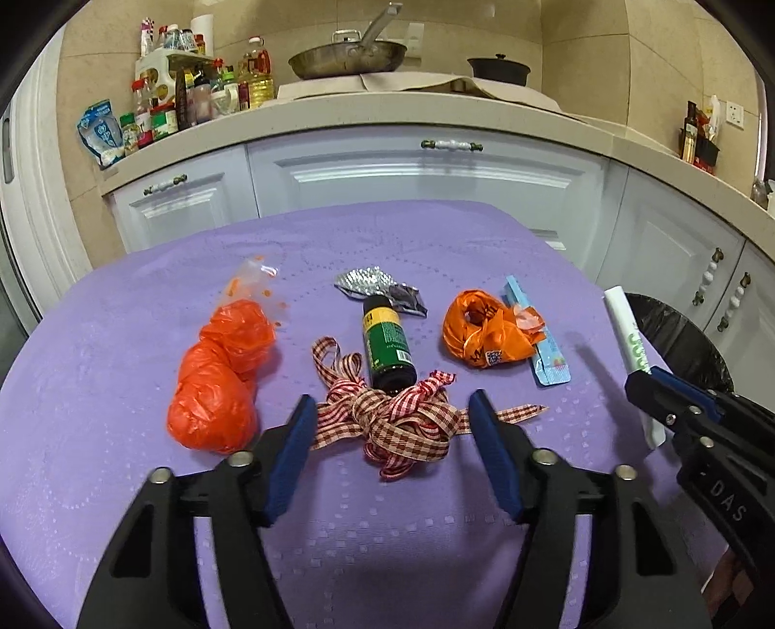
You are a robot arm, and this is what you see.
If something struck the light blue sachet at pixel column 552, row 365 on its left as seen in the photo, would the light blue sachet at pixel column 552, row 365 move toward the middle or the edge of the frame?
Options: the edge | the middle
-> the edge
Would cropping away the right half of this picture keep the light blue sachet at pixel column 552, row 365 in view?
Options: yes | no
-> no
